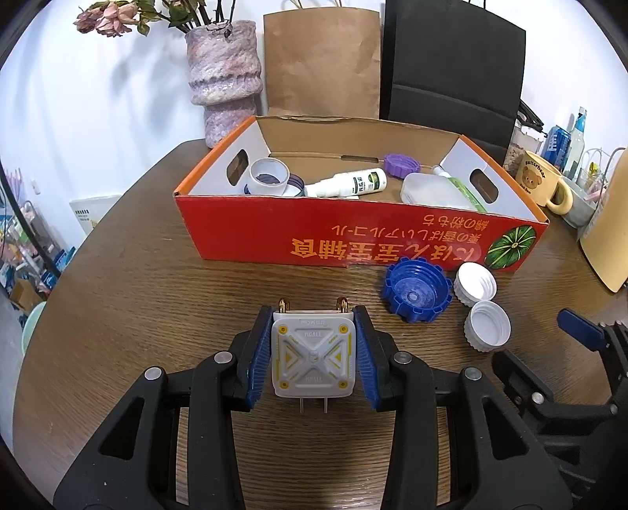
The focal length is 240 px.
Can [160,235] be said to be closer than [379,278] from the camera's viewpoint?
No

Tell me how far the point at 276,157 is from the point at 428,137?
23.6 cm

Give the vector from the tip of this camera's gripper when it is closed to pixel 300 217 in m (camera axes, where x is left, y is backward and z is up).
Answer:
(0.008, -0.028, 0.055)

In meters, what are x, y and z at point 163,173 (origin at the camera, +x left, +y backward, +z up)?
(0.252, -0.340, 0.126)

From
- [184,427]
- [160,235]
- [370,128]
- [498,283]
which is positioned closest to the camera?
[184,427]

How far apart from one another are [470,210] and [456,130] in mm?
281

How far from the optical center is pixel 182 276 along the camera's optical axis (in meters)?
0.19

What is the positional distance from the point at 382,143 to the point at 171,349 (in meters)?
0.36

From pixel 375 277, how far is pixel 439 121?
1.006 ft

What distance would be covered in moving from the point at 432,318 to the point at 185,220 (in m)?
0.20

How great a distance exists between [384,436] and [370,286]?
0.11 m

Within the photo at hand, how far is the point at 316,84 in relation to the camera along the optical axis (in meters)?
0.34

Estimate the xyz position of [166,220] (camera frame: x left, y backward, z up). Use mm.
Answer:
(172, -247, 33)

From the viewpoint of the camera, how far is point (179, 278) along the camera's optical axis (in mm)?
188

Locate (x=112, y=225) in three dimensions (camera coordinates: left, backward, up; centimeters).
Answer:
(27.2, -24.4, 3.1)

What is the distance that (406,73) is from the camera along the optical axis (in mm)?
274

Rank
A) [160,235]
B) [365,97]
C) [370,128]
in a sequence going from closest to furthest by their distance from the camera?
1. [160,235]
2. [370,128]
3. [365,97]

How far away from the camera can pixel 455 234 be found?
159mm

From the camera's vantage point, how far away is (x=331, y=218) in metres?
0.16

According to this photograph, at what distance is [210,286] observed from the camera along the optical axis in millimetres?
183

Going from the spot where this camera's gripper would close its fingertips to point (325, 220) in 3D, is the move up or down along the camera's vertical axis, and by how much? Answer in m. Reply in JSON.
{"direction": "up", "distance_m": 0.053}

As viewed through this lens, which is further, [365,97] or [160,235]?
[365,97]

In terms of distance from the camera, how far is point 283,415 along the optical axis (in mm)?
116

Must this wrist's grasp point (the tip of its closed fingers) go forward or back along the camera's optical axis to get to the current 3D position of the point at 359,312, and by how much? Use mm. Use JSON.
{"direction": "back", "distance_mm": 24}

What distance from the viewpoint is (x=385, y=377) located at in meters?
0.07

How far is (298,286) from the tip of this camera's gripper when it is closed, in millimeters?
55

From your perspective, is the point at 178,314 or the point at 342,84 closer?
the point at 178,314
